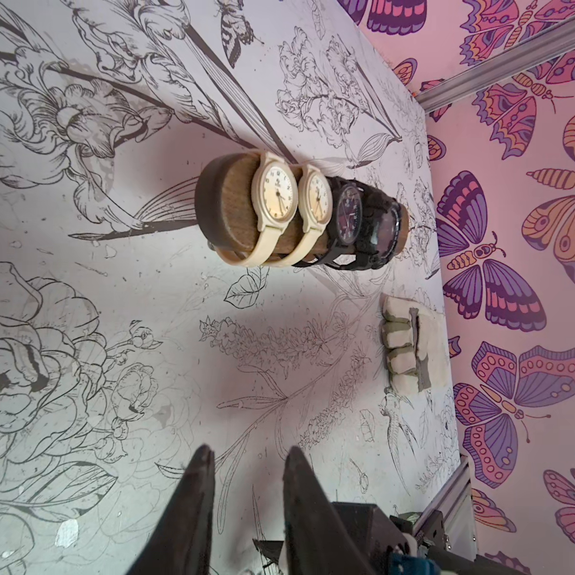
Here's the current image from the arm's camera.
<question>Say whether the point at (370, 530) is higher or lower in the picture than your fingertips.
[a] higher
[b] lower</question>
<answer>[b]</answer>
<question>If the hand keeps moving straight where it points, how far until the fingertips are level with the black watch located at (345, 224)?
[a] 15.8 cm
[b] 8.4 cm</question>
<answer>[a]</answer>
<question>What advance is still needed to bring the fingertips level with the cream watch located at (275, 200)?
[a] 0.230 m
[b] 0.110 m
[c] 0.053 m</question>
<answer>[b]</answer>
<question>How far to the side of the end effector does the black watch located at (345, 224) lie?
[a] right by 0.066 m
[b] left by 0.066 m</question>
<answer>[a]</answer>
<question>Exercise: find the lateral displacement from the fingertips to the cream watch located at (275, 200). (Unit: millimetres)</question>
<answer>Right by 12 mm.</answer>
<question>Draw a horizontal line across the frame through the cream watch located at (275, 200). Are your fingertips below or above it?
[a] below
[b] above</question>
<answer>[a]</answer>
